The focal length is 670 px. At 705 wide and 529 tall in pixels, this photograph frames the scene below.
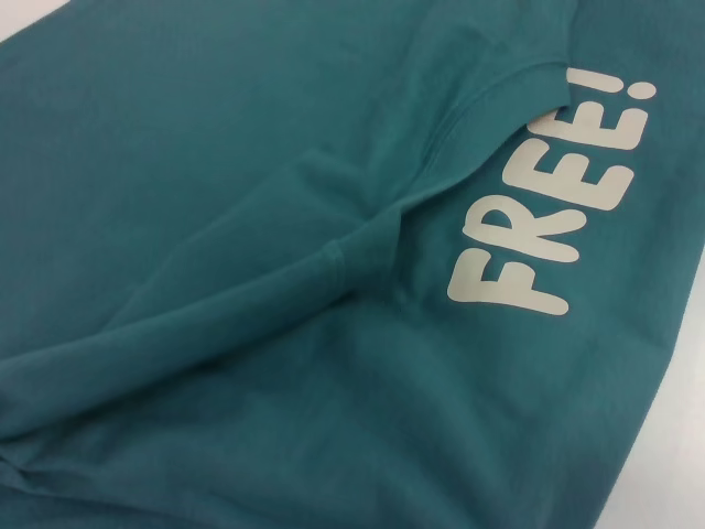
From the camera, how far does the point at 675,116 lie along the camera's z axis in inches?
12.48

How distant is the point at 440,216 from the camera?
29.0 centimetres

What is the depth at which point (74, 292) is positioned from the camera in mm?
281

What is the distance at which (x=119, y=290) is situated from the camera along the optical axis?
0.280m

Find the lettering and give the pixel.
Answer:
(551, 186)

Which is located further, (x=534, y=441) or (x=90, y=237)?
(x=90, y=237)

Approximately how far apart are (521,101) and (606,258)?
0.316ft

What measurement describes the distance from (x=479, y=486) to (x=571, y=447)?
3.2cm

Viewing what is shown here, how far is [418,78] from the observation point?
341mm

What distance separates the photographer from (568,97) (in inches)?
13.01

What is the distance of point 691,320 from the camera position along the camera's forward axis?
0.253 metres

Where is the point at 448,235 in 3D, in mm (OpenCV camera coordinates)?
(44, -14, 284)

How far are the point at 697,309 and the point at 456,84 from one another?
0.511 ft

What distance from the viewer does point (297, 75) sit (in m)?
0.356

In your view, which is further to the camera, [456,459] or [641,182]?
[641,182]

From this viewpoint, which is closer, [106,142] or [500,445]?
[500,445]

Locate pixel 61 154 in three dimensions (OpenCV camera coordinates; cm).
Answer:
(-14.1, -5.7, 33.7)

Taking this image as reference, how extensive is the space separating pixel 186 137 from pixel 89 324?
0.368ft
